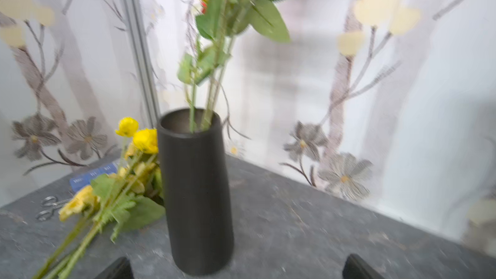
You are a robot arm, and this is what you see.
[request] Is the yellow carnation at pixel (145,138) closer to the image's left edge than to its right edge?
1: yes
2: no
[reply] 1
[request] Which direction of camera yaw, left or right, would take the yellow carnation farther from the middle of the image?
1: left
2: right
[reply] 2
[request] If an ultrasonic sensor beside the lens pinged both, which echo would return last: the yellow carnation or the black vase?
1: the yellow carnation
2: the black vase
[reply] 1
